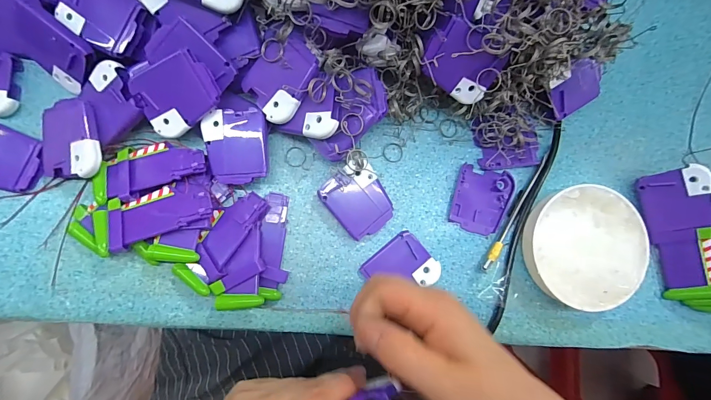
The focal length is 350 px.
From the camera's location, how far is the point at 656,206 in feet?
1.049

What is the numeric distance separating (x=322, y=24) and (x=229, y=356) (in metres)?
0.325

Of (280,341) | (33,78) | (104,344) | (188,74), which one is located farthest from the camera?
(104,344)

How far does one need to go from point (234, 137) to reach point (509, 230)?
255 millimetres

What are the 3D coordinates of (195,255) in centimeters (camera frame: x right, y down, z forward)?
(-12.8, 4.4, 27.6)

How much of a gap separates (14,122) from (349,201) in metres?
0.285

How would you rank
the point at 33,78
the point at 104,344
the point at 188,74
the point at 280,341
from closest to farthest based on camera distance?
1. the point at 188,74
2. the point at 33,78
3. the point at 280,341
4. the point at 104,344

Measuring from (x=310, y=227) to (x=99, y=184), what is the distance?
17.2 centimetres

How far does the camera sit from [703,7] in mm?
363

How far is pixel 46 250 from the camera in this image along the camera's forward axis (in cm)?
28.3

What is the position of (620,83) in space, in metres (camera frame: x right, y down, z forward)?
(0.266, -0.117, 0.347)

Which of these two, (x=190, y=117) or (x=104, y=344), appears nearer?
(x=190, y=117)

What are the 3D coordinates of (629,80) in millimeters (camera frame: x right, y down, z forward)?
(275, -119, 348)

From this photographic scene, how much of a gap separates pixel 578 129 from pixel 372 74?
0.213 meters

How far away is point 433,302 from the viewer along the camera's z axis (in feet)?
0.678

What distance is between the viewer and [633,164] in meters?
0.341

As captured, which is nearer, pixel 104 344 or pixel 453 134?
pixel 453 134

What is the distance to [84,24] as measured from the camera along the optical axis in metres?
0.266

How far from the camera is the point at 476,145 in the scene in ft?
1.079

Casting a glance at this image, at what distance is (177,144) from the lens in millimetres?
294

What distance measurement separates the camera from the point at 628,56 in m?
0.347

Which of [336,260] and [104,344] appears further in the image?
[104,344]

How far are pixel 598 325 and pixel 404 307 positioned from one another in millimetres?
230
